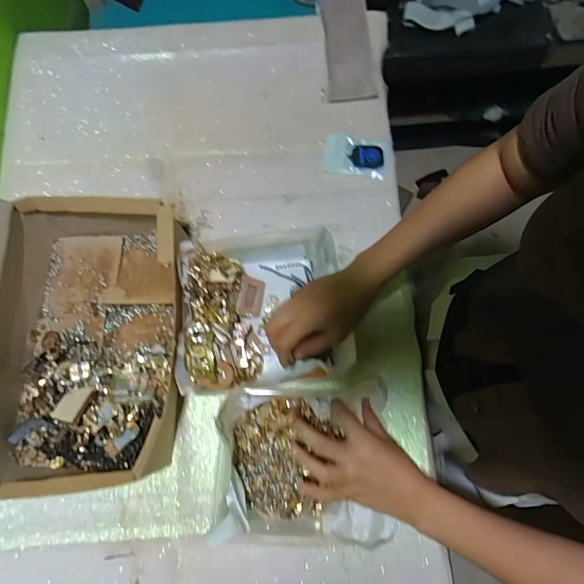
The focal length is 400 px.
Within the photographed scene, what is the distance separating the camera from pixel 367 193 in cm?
60.5

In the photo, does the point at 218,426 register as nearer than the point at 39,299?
Yes

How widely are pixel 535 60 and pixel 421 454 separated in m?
0.83

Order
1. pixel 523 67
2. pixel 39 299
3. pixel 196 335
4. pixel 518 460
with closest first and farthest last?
1. pixel 518 460
2. pixel 196 335
3. pixel 39 299
4. pixel 523 67

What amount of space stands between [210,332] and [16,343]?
0.27 m

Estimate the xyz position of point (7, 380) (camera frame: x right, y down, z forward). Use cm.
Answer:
(-35.6, 11.1, 50.1)

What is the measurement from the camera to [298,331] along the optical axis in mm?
410

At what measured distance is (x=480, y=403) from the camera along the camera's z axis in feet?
1.15

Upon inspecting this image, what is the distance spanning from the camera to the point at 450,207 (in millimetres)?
403

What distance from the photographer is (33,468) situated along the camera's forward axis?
1.668 ft

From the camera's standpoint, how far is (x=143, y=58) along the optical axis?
65.3cm

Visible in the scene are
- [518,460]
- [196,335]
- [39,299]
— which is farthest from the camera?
[39,299]

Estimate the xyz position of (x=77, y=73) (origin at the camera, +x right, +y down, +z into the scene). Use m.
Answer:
(-0.349, -0.354, 0.652)

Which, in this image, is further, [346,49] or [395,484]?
[346,49]

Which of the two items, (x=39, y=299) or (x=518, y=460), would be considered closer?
(x=518, y=460)

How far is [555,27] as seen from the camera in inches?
30.57

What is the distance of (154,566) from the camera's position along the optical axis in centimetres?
49.0

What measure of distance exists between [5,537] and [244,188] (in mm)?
550

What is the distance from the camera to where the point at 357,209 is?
600 millimetres

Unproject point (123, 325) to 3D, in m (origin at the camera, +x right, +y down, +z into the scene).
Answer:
(-0.234, 0.046, 0.557)

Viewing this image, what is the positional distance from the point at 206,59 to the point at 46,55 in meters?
0.26

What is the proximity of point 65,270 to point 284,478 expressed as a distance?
417mm

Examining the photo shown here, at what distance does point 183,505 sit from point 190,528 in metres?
0.03
